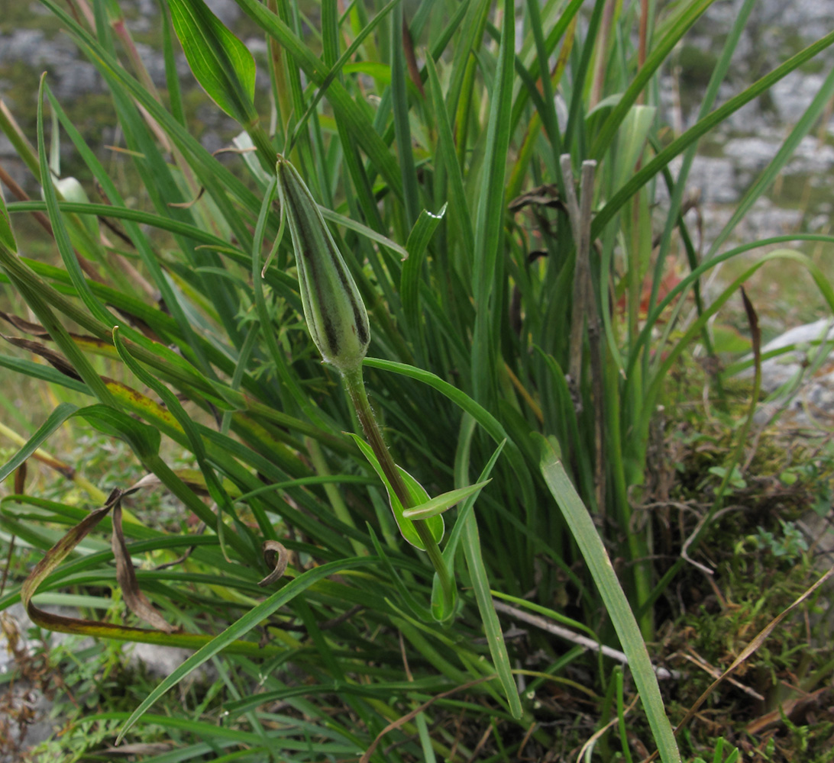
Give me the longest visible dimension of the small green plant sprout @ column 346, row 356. 0.082 meters.
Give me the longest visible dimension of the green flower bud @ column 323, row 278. 0.037 meters.
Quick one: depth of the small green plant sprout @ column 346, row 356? 0.142 meters.
